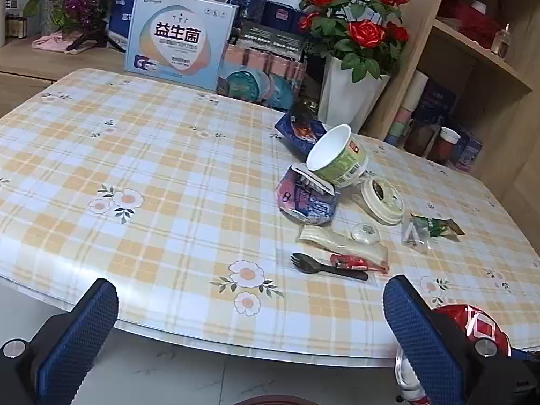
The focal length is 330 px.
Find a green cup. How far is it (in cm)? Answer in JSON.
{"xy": [335, 158], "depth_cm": 43.7}
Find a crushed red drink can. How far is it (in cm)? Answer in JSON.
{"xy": [475, 323], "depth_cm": 21.4}
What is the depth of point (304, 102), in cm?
97.0
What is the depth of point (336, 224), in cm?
46.3
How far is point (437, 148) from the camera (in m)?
0.864
